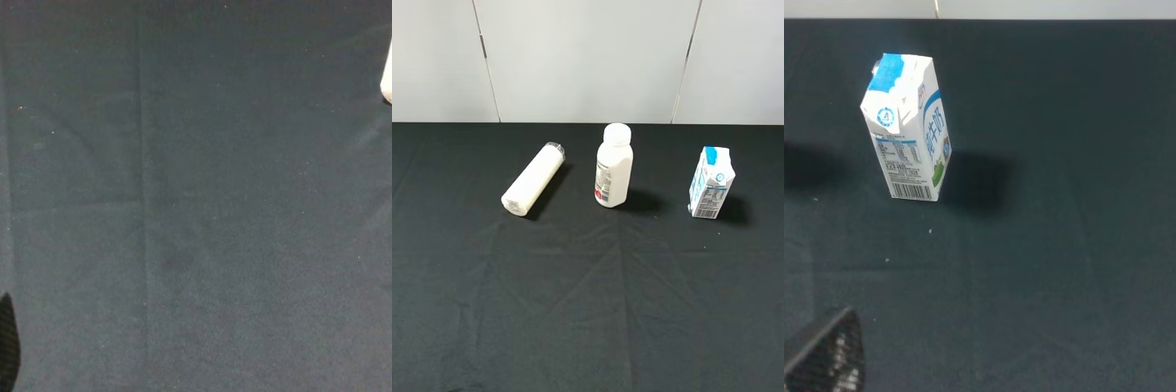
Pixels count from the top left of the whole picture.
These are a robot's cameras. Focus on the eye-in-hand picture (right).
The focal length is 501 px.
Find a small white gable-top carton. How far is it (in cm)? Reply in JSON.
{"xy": [905, 128], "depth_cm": 37.8}
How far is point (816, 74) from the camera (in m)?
0.557
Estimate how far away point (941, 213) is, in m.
0.445
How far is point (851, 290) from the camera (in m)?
0.395
